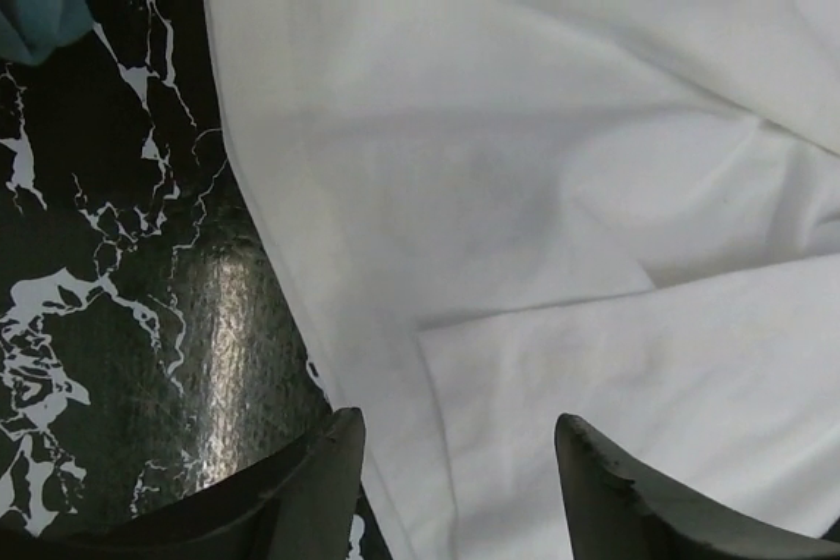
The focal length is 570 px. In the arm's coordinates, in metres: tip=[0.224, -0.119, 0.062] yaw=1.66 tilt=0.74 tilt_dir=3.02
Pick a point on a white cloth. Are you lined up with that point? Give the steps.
White cloth: pixel (680, 186)
Where the gripper would land if it went straight down: (431, 390)
Offset right in the image ≈ 0.091 m
Offset up in the image ≈ 0.073 m
Image right, in the arm's axes = (cos(yaw), sin(yaw)) = (cos(1.66), sin(1.66)) = (-0.089, 0.996)
Image up, in the arm's axes = (-sin(yaw), cos(yaw)) = (-0.996, -0.089)
Move = offset right · image right + offset up · image up = 0.091 · (-0.089, 0.996) + 0.073 · (-0.996, -0.089) = (-0.081, 0.084) m
Target = tip + move = (0.224, -0.119) + (-0.081, 0.084) = (0.143, -0.035) m
Length of the move = √((-0.081)² + 0.084²) = 0.117 m
Lined up (within 0.02 m)? 0.117 ≥ 0.02, so no
